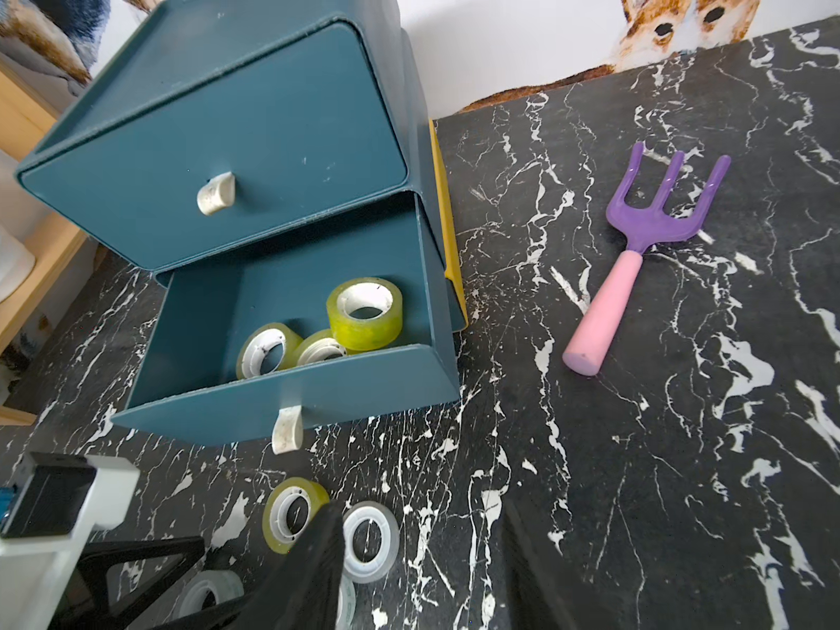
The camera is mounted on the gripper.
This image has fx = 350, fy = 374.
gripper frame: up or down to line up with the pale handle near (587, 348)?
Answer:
down
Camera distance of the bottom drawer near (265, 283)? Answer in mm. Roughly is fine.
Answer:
304 millimetres
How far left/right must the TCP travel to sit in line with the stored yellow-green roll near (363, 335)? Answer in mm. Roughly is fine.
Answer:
38 millimetres left
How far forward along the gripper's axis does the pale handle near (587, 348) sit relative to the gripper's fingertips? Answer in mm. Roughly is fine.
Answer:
150 millimetres
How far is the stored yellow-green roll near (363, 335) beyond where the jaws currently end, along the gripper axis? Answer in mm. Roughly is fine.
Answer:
124 millimetres
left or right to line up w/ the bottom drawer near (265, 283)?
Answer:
left
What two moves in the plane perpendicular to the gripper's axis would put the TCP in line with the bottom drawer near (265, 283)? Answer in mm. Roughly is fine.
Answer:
138 millimetres left, then 22 millimetres down
